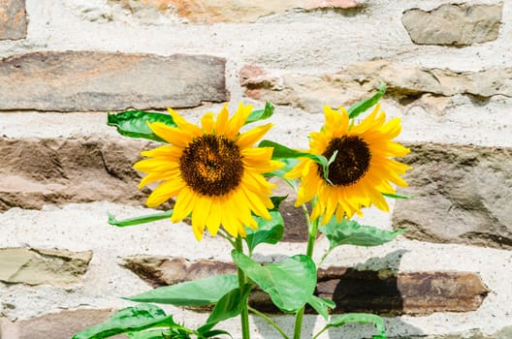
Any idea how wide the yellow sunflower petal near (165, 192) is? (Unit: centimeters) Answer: 1.9 cm
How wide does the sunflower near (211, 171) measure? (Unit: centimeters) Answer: 15.5 cm
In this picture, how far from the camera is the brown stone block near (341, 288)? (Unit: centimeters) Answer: 130.6 cm
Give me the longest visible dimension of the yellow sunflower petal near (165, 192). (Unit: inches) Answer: 1.9 in
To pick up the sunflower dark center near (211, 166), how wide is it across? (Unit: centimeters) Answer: 7.2 cm
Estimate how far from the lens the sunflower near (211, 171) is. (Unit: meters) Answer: 1.057 m
